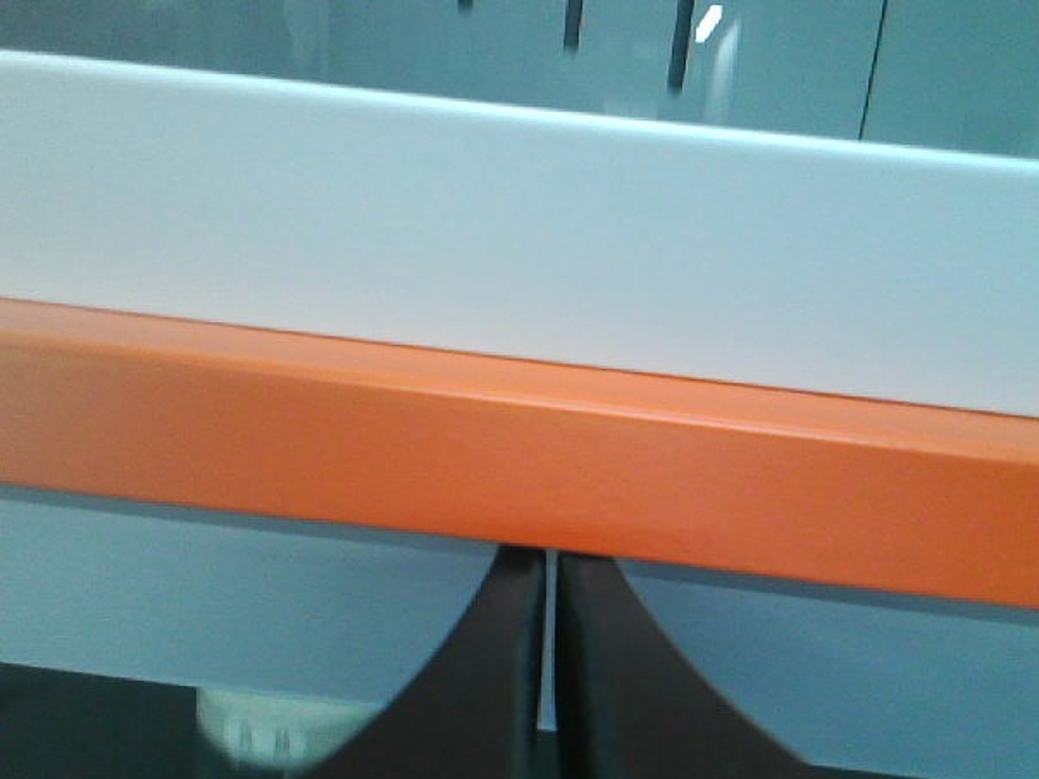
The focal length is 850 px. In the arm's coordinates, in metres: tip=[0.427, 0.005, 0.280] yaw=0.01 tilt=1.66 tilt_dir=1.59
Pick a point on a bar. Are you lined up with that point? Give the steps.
Bar: at (552, 455)
Spot straight below the gripper: (555, 598)
Error right in the image ≈ -0.002 m
Error up in the image ≈ -0.004 m
Image right, in the arm's axes = (cos(yaw), sin(yaw)) = (cos(0.01), sin(0.01)) = (1.000, 0.010)
Image up, in the arm's axes = (-sin(yaw), cos(yaw)) = (-0.010, 1.000)
Move = error right · image right + error up · image up = -0.002 · (1.000, 0.010) + (-0.004) · (-0.010, 1.000) = (-0.002, -0.004) m
New position = tip + move = (0.427, 0.005) + (-0.002, -0.004) = (0.425, 0.001) m
Distance to move = √((-0.002)² + (-0.004)²) = 0.004 m
Lined up (within 0.02 m)? 0.004 < 0.02, so yes
